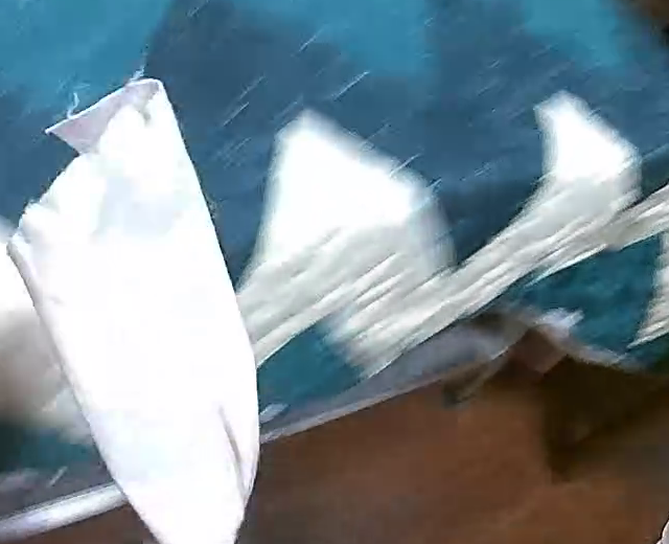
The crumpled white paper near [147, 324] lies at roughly 10.9 centimeters from the camera.
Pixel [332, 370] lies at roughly 39.0 centimeters from the camera.
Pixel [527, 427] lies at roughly 72.8 centimeters from the camera.
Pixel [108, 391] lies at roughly 10.6 centimeters from the camera.
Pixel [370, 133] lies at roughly 31.8 centimeters from the camera.
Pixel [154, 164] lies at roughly 10.8 centimeters from the camera.
